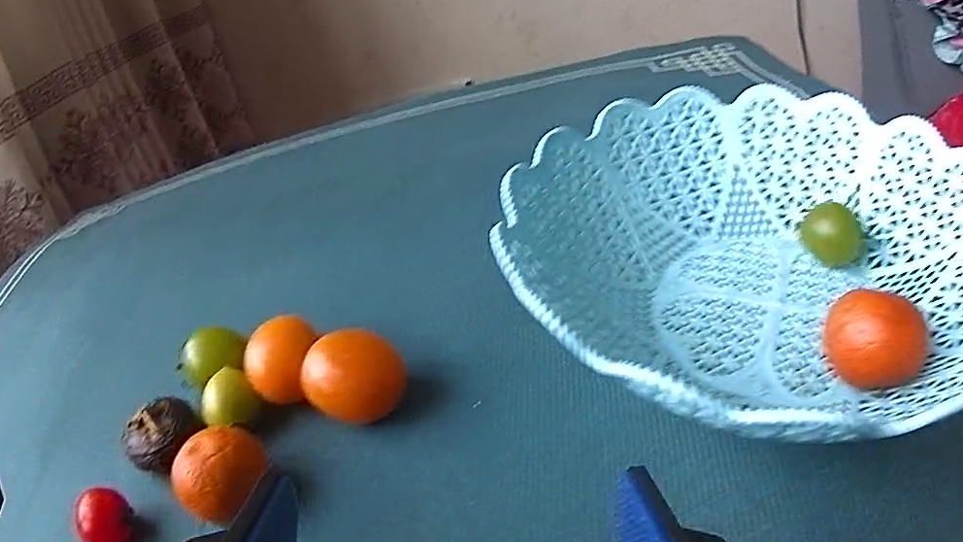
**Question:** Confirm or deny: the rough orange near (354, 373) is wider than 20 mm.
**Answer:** yes

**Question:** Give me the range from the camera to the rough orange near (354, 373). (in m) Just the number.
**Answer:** 0.229

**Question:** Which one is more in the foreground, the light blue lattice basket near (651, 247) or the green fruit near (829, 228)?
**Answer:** green fruit

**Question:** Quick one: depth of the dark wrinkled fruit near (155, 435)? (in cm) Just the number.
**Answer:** 24.2

